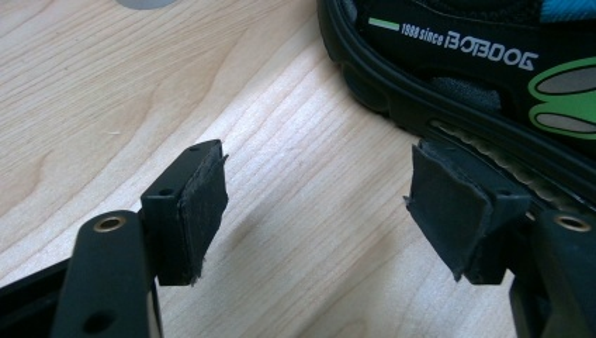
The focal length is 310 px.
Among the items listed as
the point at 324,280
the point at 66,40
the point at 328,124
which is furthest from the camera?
the point at 66,40

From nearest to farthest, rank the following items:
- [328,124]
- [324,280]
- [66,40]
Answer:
1. [324,280]
2. [328,124]
3. [66,40]

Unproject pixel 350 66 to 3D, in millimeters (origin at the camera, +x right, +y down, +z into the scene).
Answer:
(22, -43, 128)

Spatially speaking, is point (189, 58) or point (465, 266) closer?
point (465, 266)

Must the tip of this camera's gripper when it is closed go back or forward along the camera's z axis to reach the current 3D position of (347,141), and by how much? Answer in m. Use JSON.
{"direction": "forward", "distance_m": 0.024}

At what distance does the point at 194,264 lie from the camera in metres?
0.07

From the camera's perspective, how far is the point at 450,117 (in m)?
0.11

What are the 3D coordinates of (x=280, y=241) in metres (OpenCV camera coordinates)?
(-0.007, 0.027, 0.113)

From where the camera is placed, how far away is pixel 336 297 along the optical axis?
0.344 feet

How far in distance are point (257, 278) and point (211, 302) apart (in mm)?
17

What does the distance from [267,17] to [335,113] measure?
7.2 cm

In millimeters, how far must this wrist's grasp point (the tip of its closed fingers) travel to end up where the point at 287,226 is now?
29

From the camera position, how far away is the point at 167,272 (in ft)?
0.24

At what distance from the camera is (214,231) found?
0.09 meters

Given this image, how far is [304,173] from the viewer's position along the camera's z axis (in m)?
0.12

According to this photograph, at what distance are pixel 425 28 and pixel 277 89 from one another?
0.220 feet

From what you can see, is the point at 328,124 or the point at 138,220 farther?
the point at 328,124

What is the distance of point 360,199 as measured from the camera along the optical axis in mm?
121

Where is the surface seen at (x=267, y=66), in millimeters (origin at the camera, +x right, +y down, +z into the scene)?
(-15, -50, 150)

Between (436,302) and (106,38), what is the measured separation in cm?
19.4

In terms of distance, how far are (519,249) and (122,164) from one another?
0.14 m

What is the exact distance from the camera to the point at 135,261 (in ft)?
0.18

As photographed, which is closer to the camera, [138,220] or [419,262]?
[138,220]

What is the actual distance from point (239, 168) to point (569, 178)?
4.48 inches

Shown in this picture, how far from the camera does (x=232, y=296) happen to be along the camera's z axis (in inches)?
4.12

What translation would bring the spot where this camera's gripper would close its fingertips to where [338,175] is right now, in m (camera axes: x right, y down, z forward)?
(0.012, 0.007, 0.017)

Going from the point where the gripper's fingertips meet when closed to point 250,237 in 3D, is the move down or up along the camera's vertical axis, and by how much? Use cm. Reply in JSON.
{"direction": "down", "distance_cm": 3.0}
